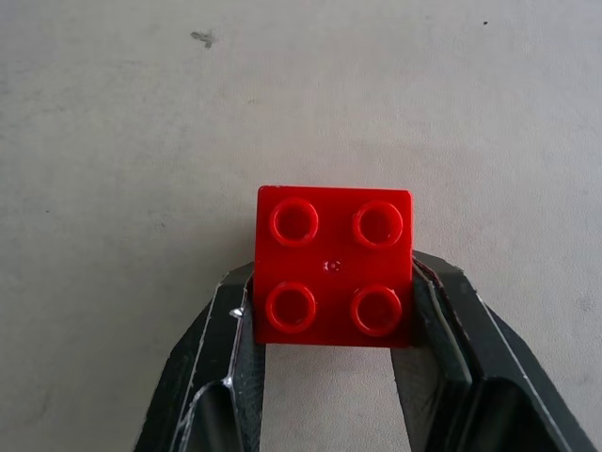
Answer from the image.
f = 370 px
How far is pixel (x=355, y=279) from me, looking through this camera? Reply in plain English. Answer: Measured from the camera, pixel (x=355, y=279) is 74 mm away.
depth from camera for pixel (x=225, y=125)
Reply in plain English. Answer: By my estimate, pixel (x=225, y=125) is 119 mm from the camera.
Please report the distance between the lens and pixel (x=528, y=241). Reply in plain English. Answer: The range from the camera to pixel (x=528, y=241) is 109 mm.
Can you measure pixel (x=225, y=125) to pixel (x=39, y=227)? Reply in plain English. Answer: Between pixel (x=225, y=125) and pixel (x=39, y=227), the distance is 66 mm.
